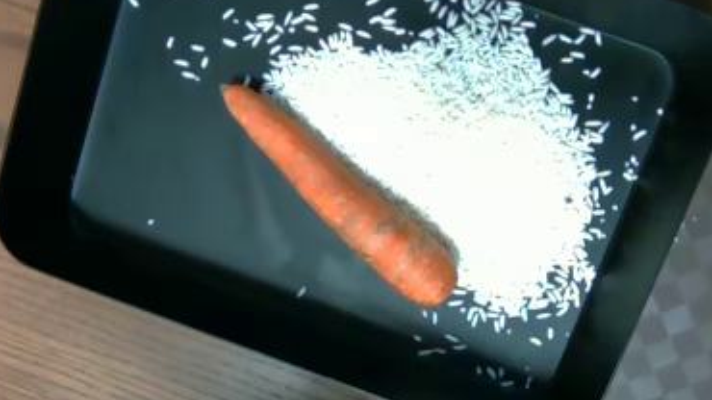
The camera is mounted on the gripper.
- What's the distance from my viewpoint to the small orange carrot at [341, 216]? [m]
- 0.271 meters
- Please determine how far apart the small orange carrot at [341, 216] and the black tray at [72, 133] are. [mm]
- 135 millimeters
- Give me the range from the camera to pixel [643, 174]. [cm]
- 27.1 centimeters
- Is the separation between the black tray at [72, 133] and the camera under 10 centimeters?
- no
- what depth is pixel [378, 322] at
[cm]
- 29.5 centimeters
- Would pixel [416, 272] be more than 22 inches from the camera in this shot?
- no
